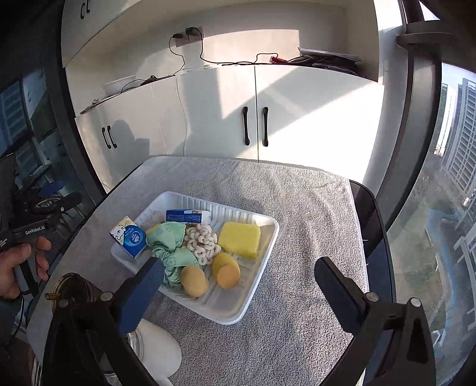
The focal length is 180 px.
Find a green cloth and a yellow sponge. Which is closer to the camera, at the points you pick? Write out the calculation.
Green cloth: pixel (164, 240), depth: about 24.4 cm
Yellow sponge: pixel (238, 237), depth: about 29.4 cm
Depths: 24.4 < 29.4
Closer to the camera: green cloth
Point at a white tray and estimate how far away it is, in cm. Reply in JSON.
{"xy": [222, 306], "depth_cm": 23.6}
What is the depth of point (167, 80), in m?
0.49
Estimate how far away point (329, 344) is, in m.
0.17
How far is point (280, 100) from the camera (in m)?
0.45
